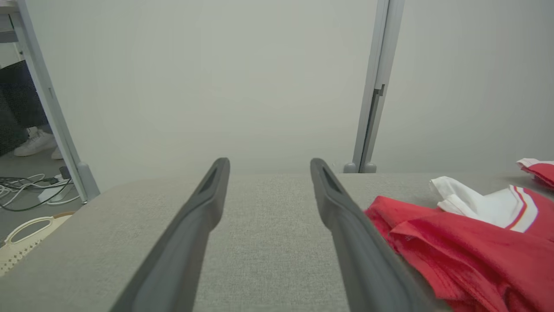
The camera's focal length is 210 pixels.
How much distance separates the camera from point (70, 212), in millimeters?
642
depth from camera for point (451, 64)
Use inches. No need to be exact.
23
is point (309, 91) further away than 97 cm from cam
no
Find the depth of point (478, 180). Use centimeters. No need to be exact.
41
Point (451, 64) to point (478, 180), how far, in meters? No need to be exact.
0.37
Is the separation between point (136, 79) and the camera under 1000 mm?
yes
